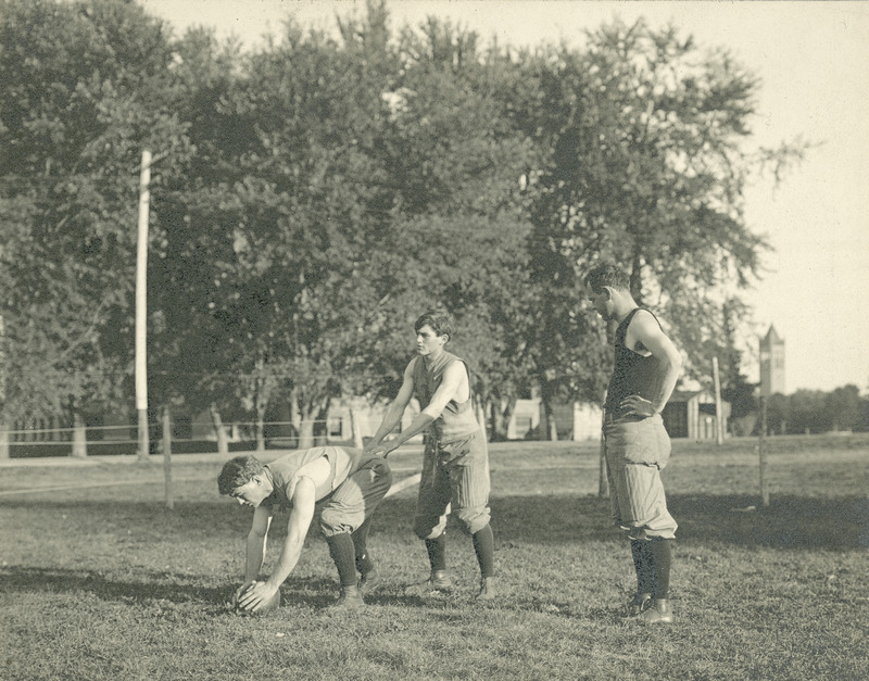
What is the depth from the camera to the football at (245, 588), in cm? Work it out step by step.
Edges: (232, 599), (281, 599)
Real size across the view ≈ 29.3 cm
Size in pixels = 281 - 232 = 49 px
Focal length ≈ 930 px
Distance = focal length * real size / size in pixels = 930 * 29.3 / 49 = 556.1 cm
